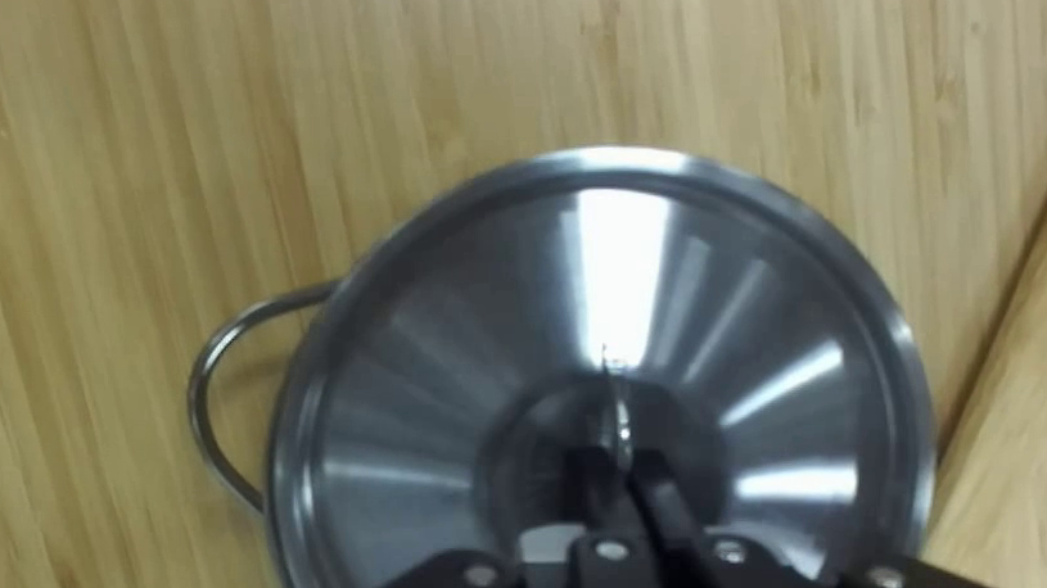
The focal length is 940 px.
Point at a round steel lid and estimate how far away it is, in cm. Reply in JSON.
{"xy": [615, 263], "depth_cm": 16.6}
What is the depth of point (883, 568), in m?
0.122
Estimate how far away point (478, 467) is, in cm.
17.4
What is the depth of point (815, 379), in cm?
16.8
